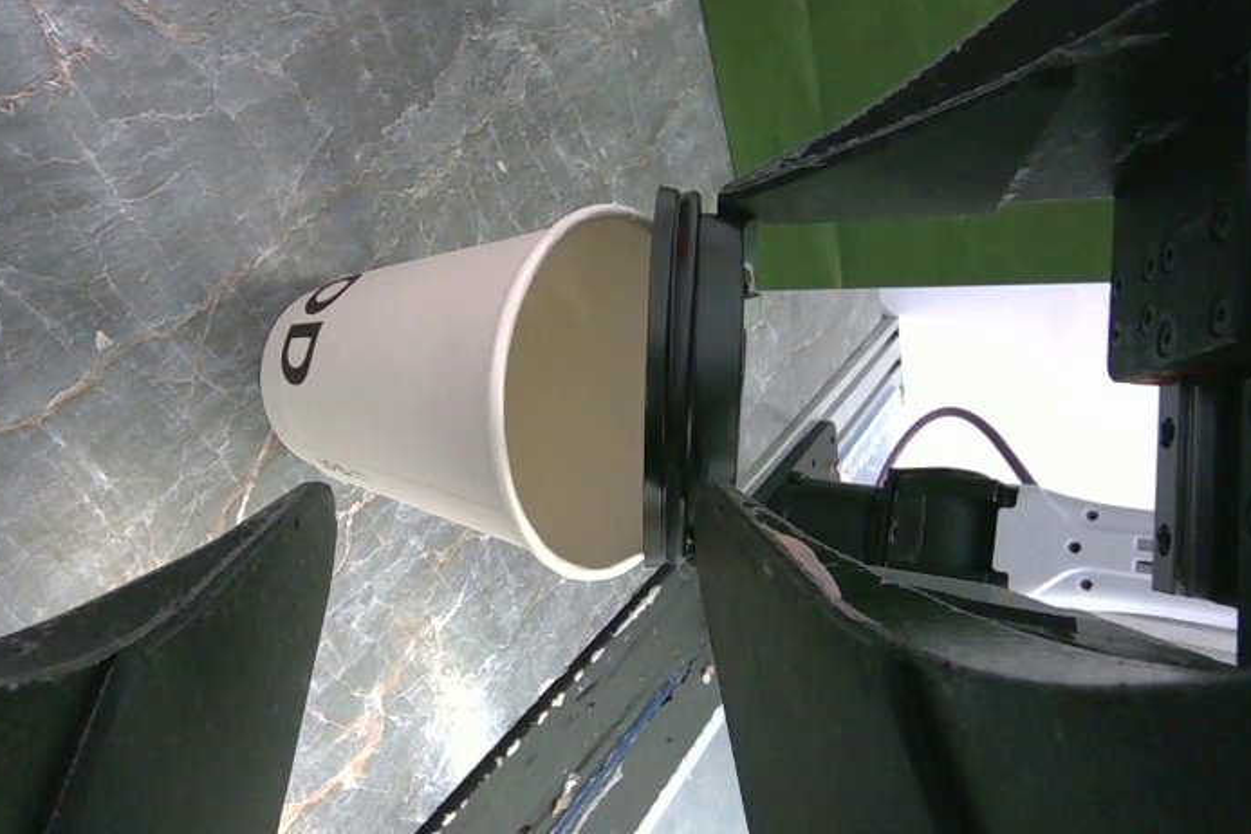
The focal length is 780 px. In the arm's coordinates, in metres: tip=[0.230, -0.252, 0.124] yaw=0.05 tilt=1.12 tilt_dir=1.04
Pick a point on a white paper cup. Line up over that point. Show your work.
White paper cup: pixel (454, 372)
Going straight down, the gripper lands at: (213, 462)
Offset right in the picture: about 0.003 m
Offset up in the picture: about 0.025 m
Picture right, in the arm's axes = (cos(yaw), sin(yaw)) = (cos(0.05), sin(0.05)) = (0.999, 0.050)
Picture up, in the arm's axes = (-sin(yaw), cos(yaw)) = (-0.050, 0.999)
Move = offset right * picture right + offset up * picture up = 0.003 * (0.999, 0.050) + 0.025 * (-0.050, 0.999) = (0.002, 0.025) m
Target = tip + move = (0.230, -0.252) + (0.002, 0.025) = (0.232, -0.227) m
Length of the move = sqrt(0.002^2 + 0.025^2) = 0.025 m
Lined up before moving (within 0.02 m)? 0.025 >= 0.02, so no
